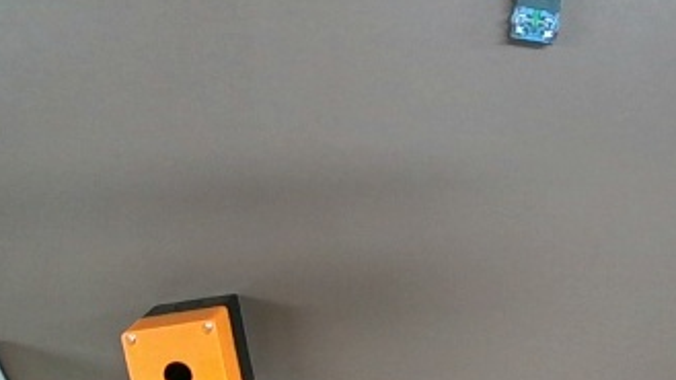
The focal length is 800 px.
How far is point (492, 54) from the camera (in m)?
0.620
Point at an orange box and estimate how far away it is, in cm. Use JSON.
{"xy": [188, 350], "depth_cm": 58.6}
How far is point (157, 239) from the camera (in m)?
0.639
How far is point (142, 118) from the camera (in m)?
0.627
